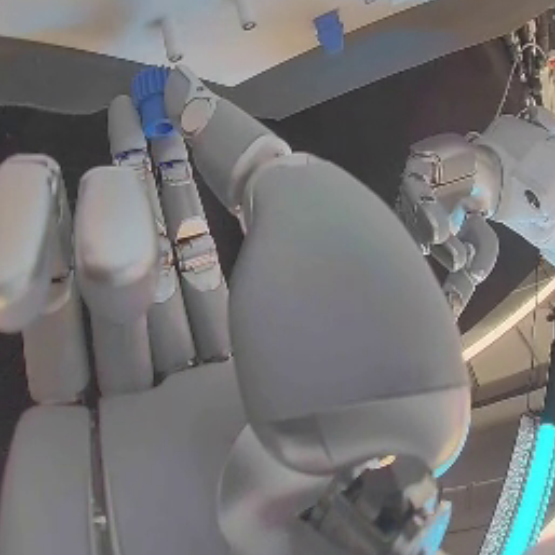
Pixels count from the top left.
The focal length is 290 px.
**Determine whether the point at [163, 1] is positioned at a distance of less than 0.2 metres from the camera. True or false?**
true

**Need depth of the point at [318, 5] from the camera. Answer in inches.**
The camera is 6.4 inches from the point at [318, 5].

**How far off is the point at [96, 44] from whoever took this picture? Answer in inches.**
Its depth is about 4.5 inches.

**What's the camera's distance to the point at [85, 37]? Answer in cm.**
Approximately 10.4 centimetres.

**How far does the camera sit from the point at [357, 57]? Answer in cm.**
I'd say 33.2 centimetres.

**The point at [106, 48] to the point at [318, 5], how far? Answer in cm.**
14.4 centimetres

